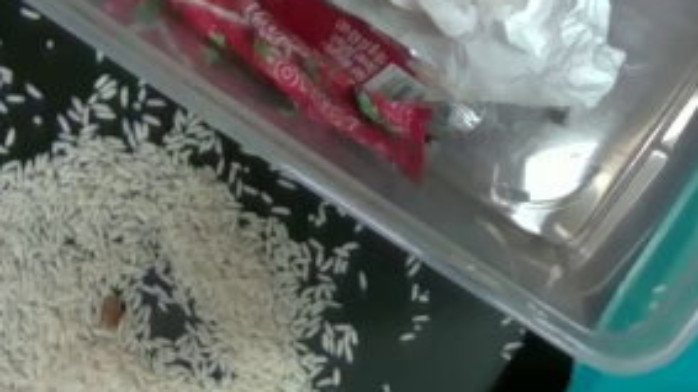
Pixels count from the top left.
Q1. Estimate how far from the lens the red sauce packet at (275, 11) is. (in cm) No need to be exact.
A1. The camera is 26 centimetres from the red sauce packet at (275, 11).

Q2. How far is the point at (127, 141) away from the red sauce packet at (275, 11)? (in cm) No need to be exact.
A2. It comes to 8 centimetres.

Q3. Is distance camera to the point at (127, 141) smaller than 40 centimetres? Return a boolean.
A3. true

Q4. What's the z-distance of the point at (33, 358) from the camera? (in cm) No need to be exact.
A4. Depth: 31 centimetres.

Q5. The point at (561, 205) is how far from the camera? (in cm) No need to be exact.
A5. 29 centimetres.

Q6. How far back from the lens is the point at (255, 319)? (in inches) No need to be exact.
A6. About 12 inches from the camera.

